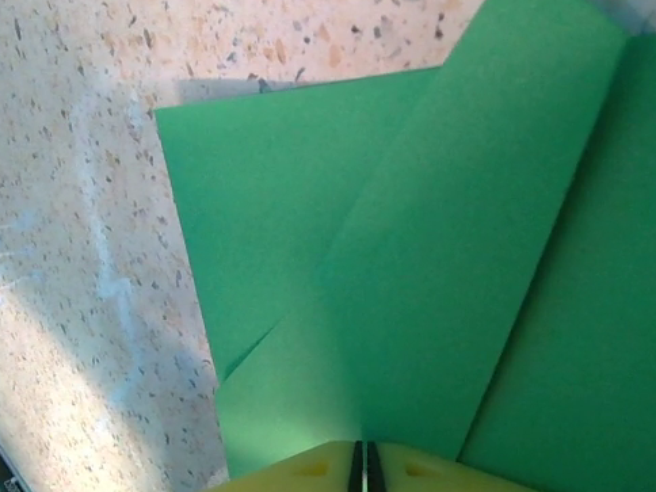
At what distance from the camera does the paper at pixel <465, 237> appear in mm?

67 mm.

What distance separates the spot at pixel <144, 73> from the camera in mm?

114 mm.

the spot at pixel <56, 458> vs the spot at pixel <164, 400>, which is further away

The spot at pixel <56, 458>.

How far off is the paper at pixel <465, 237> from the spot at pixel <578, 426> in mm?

26 mm.

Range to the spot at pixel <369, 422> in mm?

87 mm.

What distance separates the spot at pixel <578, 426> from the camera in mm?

60 mm.

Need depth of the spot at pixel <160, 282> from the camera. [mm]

135 mm.

